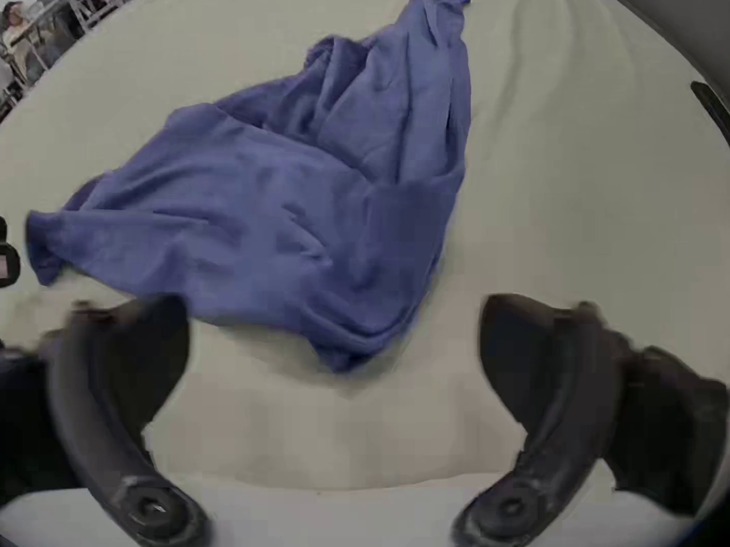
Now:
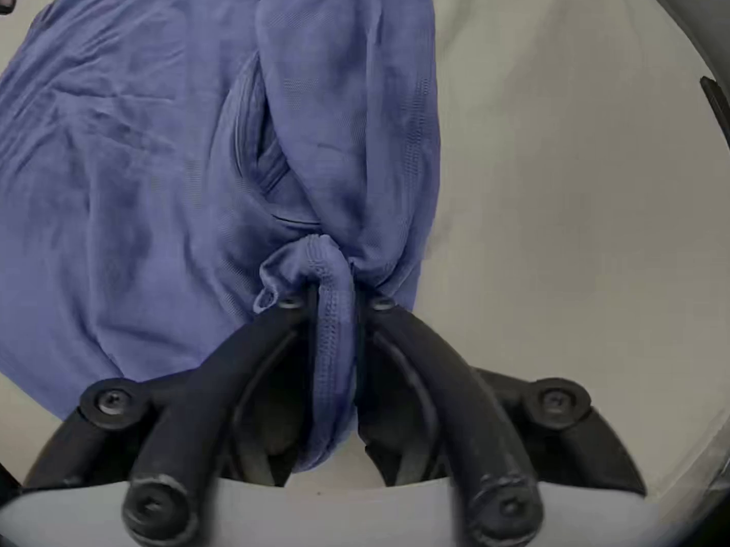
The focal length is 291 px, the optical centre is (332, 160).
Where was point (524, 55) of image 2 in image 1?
[554, 87]
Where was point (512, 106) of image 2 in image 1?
[551, 113]
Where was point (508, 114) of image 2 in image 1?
[550, 117]
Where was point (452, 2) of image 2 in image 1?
[509, 60]
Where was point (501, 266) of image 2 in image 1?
[561, 183]
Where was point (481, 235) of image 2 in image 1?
[548, 169]
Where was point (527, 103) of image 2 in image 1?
[559, 111]
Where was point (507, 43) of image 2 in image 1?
[544, 81]
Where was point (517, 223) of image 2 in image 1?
[564, 164]
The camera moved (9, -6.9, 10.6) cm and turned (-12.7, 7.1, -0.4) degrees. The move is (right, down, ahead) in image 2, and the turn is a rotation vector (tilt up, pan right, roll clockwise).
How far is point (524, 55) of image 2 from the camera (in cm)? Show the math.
In image 1: (554, 87)
Lens distortion: too large to triangulate
Depth ≈ 15.8 cm
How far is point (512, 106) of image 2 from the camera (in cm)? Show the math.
In image 1: (551, 113)
Lens distortion: too large to triangulate
Depth ≈ 13.9 cm
